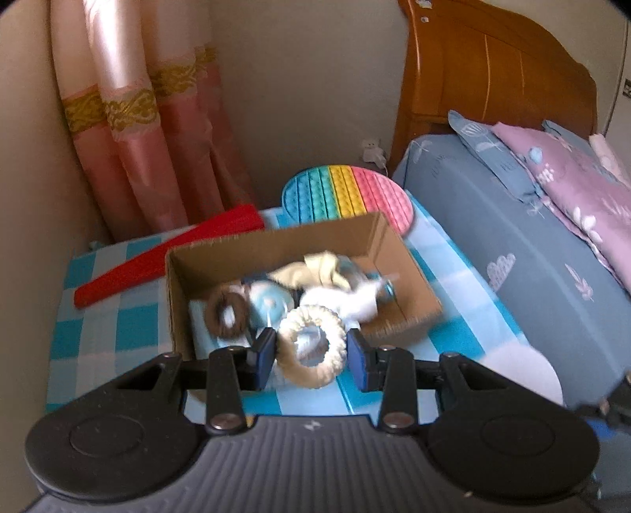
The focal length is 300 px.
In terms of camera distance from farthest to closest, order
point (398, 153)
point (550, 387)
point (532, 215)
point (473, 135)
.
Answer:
point (398, 153), point (473, 135), point (532, 215), point (550, 387)

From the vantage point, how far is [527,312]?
59.2cm

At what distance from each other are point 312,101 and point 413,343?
3.169 feet

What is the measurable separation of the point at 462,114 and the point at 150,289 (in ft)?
3.784

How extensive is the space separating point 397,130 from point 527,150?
1.688 ft

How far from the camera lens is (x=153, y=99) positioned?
0.313 metres

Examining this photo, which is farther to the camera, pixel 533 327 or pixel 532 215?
pixel 532 215

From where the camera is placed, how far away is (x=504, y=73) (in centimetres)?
83.8

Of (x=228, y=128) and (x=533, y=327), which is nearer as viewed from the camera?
(x=533, y=327)

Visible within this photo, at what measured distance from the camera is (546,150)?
2.155ft

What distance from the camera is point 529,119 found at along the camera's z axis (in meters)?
1.006

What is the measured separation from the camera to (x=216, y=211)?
62.3 centimetres

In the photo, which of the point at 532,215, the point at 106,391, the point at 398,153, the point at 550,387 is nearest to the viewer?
the point at 106,391

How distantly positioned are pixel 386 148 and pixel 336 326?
1.217 metres

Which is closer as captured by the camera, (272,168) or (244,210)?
(244,210)

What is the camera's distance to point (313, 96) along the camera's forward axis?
0.946m

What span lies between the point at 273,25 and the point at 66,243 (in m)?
0.867

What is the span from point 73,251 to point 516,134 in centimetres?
117.8

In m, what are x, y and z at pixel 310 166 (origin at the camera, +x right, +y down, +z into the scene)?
(-0.007, -0.401, 1.161)

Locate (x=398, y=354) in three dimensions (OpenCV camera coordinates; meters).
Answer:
(0.030, 0.032, 0.097)

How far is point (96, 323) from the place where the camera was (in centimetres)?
28.1

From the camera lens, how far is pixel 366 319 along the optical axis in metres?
0.252

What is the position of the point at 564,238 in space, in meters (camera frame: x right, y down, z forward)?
(0.706, -0.073, 0.594)
